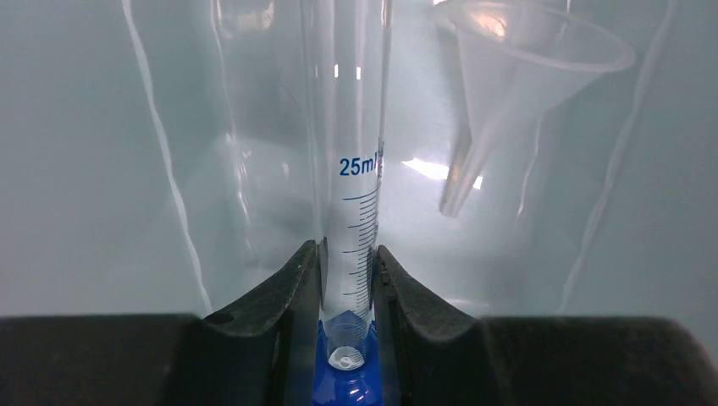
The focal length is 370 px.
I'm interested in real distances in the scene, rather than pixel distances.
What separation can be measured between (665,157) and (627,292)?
0.276ft

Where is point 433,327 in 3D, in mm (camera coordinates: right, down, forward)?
(15, 23, 69)

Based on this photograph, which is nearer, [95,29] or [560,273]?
[95,29]

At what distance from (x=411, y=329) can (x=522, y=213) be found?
150 mm

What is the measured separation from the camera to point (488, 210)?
192mm

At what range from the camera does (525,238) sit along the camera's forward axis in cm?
19.8

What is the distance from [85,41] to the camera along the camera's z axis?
116mm

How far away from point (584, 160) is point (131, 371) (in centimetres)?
20.2

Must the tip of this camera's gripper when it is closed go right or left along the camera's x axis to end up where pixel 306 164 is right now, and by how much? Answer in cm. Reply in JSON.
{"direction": "left", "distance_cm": 2.2}

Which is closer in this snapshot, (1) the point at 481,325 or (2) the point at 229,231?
(1) the point at 481,325

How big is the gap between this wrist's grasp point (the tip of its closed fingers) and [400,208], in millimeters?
59

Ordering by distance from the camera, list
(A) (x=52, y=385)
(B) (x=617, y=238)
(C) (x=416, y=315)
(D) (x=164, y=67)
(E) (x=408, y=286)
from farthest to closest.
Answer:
(B) (x=617, y=238), (D) (x=164, y=67), (E) (x=408, y=286), (C) (x=416, y=315), (A) (x=52, y=385)

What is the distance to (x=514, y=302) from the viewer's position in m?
0.217

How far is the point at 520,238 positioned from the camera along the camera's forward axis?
198mm

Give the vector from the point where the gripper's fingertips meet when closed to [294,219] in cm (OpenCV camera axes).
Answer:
(-3.1, -1.0, 5.9)

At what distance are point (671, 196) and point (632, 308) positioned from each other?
75mm

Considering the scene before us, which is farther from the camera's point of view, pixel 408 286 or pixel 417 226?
pixel 417 226

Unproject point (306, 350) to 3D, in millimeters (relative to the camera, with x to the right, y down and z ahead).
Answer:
(-12, 39, 98)

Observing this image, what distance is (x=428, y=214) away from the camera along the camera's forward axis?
198 mm

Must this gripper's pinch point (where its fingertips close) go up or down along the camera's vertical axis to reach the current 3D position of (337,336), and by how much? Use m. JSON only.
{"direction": "down", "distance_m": 0.034}

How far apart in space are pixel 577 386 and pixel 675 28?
18.7 centimetres

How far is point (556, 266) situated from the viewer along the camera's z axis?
0.684 feet

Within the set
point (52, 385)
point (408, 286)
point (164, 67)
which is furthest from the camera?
point (164, 67)

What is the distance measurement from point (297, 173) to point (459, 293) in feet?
0.392

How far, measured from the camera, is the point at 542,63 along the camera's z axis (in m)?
0.156

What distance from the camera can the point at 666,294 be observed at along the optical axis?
211 millimetres

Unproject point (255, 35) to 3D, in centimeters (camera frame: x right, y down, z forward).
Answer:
(-4.4, -7.7, 16.3)
